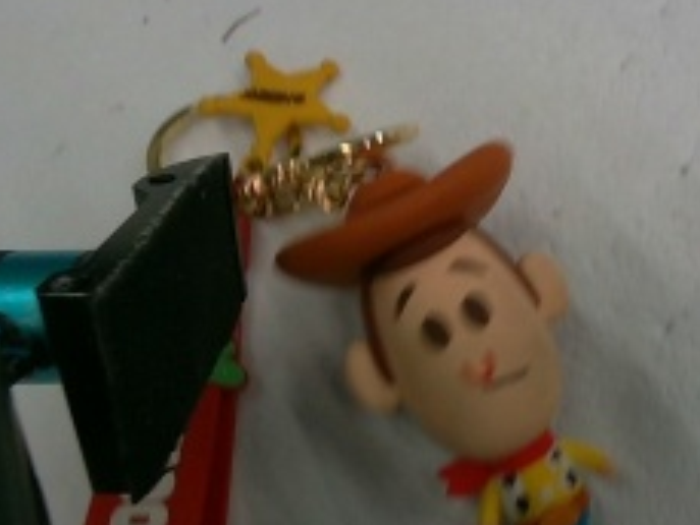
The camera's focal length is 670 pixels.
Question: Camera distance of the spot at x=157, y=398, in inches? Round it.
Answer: Roughly 3 in.

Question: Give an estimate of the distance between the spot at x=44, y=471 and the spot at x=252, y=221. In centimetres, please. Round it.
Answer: The distance is about 5 cm.

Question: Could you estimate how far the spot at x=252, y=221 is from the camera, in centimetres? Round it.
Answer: That's 13 cm.

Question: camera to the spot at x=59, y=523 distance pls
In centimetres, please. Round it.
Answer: Estimated at 11 cm.

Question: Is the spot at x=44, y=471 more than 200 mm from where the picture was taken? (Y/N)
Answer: N

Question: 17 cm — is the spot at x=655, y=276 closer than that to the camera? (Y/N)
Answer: Y

